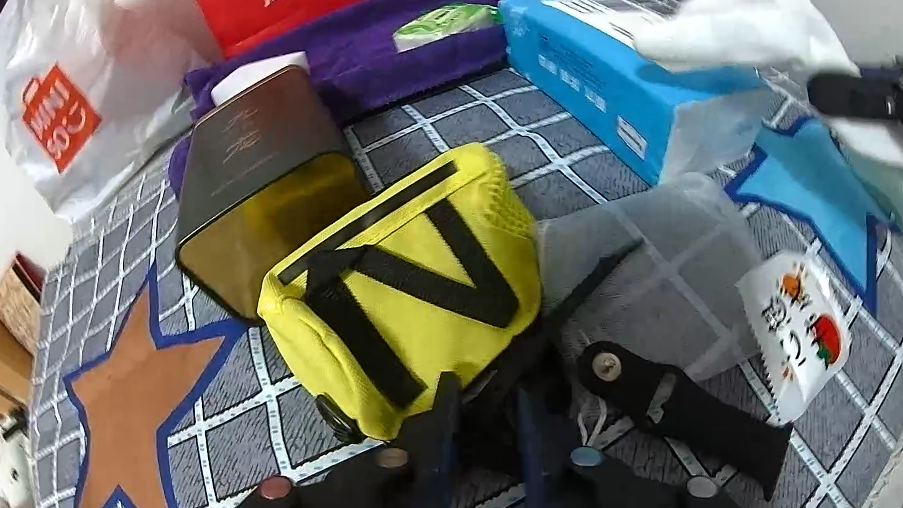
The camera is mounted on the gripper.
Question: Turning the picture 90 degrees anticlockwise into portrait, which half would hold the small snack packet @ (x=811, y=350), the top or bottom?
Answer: top

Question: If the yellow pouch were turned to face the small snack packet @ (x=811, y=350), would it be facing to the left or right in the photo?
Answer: right

